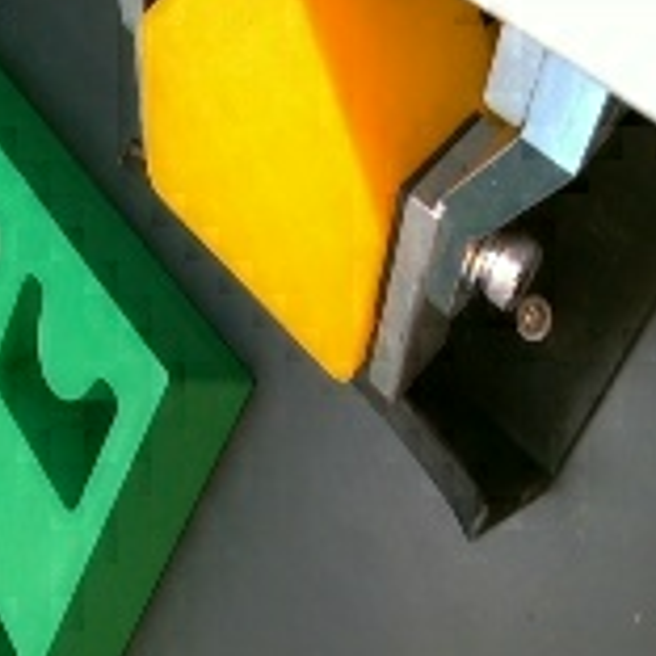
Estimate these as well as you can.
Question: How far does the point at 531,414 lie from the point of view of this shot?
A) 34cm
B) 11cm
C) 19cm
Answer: C

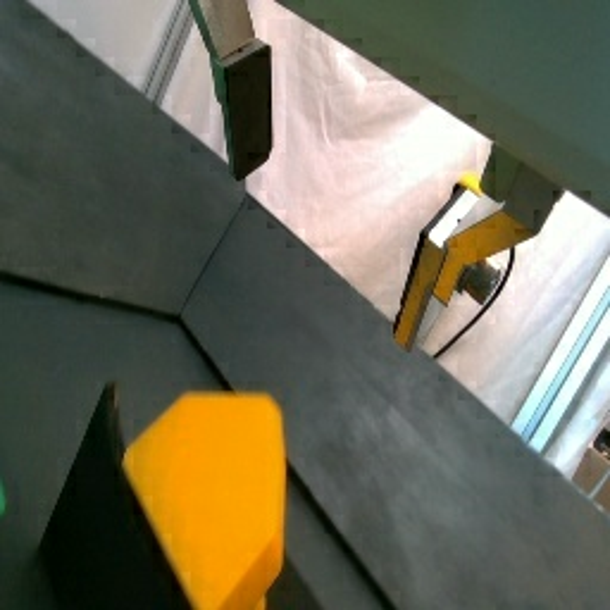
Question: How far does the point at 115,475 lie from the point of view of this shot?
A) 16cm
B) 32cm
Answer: A

